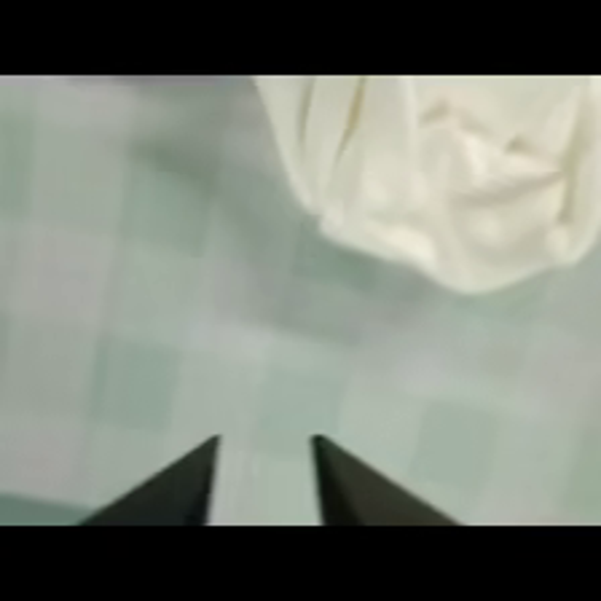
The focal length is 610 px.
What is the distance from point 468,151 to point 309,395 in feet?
0.422

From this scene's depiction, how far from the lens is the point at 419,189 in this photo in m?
0.267

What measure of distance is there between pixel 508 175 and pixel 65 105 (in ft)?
0.615

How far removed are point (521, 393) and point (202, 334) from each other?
6.12 inches

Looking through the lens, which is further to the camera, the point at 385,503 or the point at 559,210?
the point at 559,210

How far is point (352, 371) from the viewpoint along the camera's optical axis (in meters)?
0.290

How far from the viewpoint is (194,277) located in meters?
0.276

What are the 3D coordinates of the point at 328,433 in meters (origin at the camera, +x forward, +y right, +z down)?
(0.296, 0.033, 0.048)

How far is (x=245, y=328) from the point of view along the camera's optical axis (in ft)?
0.927

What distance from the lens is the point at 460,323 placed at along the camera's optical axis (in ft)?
0.939

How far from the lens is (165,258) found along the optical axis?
0.273 metres

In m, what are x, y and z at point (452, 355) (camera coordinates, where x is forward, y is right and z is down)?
(0.290, 0.090, 0.010)

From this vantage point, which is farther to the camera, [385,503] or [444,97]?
[444,97]

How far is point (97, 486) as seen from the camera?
297mm

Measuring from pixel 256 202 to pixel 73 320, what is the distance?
0.319 feet

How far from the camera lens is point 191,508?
0.146 metres

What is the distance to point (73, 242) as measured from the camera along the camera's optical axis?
0.884ft

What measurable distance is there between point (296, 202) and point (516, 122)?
0.096 m

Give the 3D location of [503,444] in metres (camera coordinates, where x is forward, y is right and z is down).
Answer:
(0.302, 0.119, 0.054)

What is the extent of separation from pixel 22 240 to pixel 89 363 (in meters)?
0.062
